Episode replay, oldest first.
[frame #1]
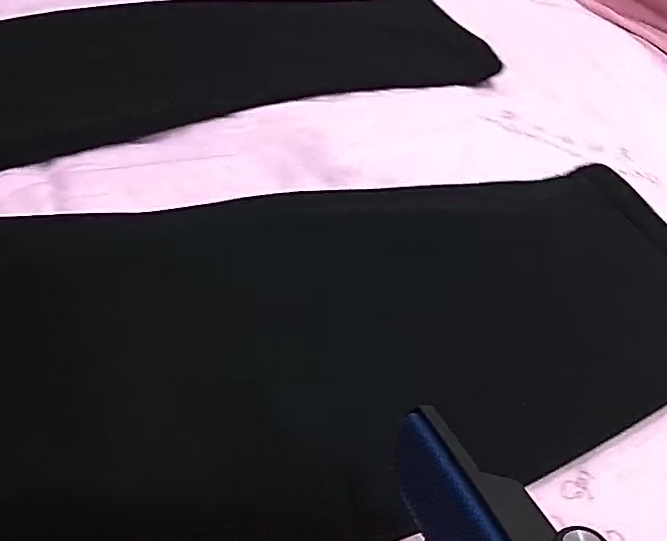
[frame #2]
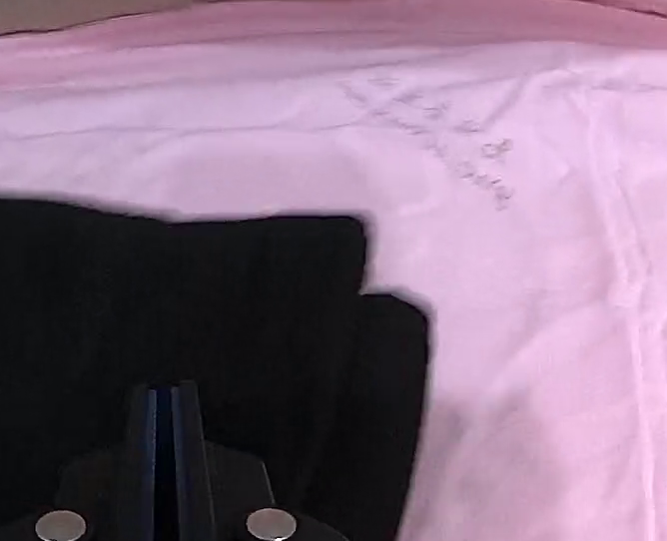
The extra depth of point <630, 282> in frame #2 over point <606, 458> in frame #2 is 0.037 m.
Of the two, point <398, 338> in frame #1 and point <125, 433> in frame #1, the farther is point <398, 338> in frame #1.
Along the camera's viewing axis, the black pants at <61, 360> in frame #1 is 0.188 m out.
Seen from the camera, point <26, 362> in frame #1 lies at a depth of 0.183 m.
